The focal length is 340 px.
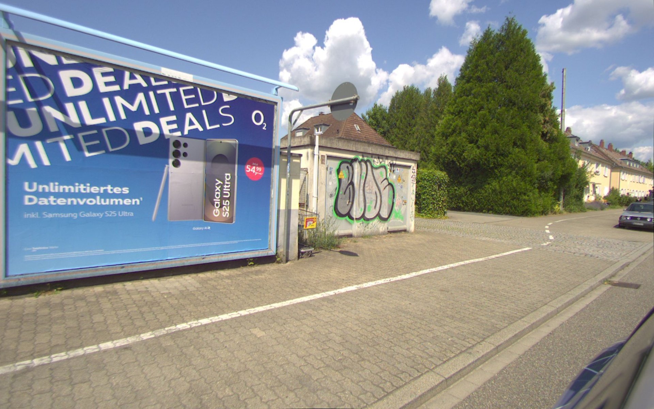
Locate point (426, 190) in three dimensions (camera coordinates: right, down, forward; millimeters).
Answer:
(5941, -561, 19267)

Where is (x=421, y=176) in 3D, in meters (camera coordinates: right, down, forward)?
(6.14, -1.42, 20.92)

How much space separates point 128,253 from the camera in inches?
188

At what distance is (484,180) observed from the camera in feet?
77.7

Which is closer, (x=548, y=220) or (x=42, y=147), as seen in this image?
(x=42, y=147)

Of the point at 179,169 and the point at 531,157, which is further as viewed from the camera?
the point at 531,157

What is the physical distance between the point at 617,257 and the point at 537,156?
16023 millimetres

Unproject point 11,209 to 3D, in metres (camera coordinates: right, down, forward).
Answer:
(-3.63, 0.09, 3.94)

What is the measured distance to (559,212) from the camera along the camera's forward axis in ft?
83.1

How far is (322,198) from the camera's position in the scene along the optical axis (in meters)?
8.87

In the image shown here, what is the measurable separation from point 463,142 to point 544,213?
7.12m

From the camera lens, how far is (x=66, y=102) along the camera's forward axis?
4189 mm

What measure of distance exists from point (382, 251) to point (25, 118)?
258 inches

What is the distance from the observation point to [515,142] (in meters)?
23.3

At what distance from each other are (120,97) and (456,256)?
23.5ft

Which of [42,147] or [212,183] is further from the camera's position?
[212,183]

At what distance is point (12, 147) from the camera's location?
154 inches

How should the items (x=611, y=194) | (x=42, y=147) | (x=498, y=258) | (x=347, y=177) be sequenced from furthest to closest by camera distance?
1. (x=611, y=194)
2. (x=347, y=177)
3. (x=498, y=258)
4. (x=42, y=147)

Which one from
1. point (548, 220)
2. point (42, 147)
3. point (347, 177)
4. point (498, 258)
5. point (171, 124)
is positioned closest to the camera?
point (42, 147)

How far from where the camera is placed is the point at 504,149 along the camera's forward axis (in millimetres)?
22550

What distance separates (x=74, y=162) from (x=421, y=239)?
850cm

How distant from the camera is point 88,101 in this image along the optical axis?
14.3ft

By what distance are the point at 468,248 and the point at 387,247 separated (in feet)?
7.41
